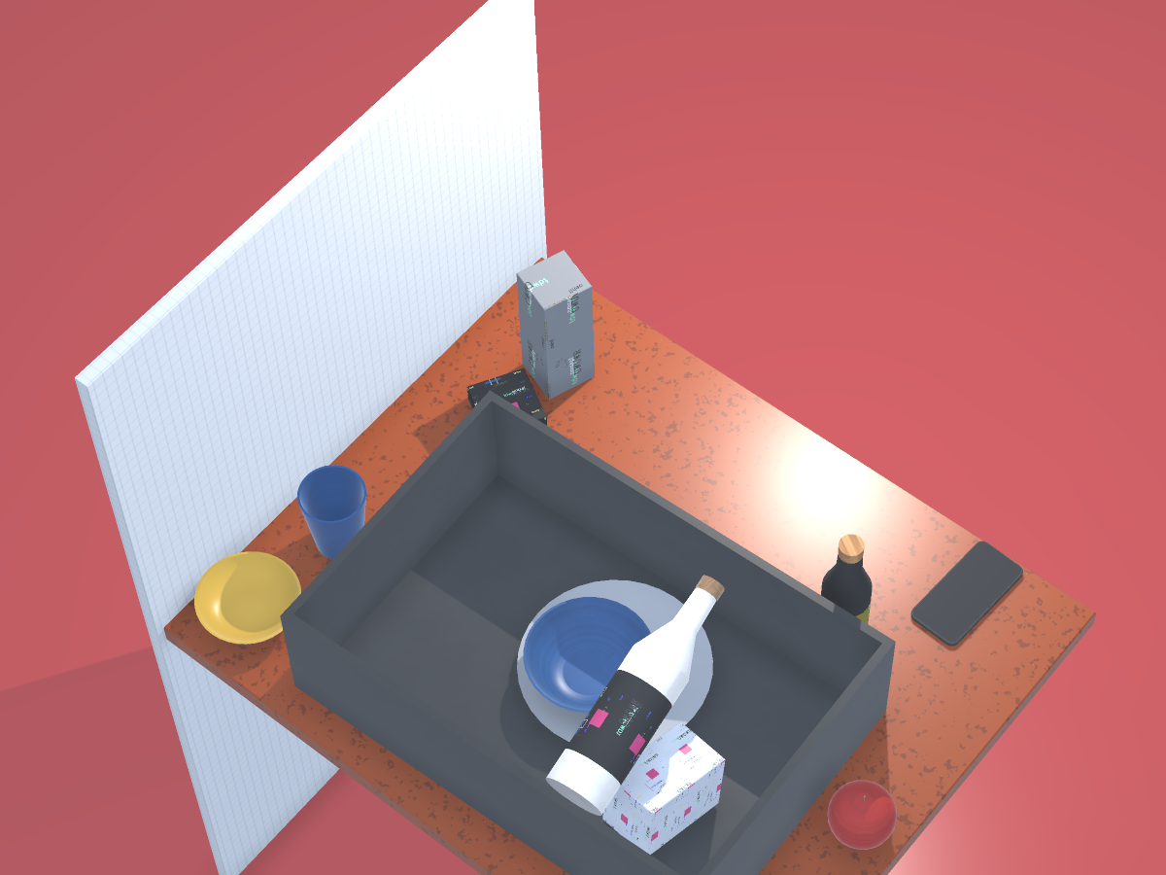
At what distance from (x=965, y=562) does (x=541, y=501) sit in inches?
21.22

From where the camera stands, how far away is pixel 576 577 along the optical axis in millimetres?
3616

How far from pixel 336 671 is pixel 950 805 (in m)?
1.200

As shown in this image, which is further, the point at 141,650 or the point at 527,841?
the point at 141,650

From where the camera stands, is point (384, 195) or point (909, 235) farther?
point (909, 235)

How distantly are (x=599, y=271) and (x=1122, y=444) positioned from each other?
90.2cm

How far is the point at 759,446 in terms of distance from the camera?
3.723m

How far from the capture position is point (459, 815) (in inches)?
135.42

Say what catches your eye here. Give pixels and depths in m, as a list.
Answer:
- box (556, 324): 3.645 m
- cup (332, 507): 3.647 m

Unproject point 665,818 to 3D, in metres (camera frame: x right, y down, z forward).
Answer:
(0.095, 0.439, 3.342)

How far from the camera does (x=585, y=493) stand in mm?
3581

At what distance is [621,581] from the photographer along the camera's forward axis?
11.769 ft

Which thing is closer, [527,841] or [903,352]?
[527,841]

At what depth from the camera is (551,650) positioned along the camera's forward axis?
3539 mm

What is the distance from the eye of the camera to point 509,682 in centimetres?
353.4

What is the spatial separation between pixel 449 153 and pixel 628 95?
4.978ft

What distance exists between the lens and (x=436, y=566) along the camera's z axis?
3629mm

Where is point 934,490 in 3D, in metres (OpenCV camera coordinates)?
(0.551, 0.083, 4.542)
